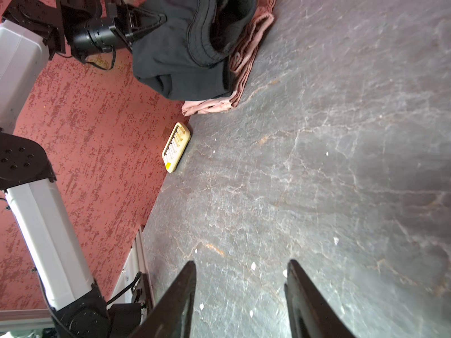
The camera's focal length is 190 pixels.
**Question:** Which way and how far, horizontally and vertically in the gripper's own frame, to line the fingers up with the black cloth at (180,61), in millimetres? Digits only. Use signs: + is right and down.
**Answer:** [-106, -88]

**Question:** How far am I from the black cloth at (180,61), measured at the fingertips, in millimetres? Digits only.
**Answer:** 376

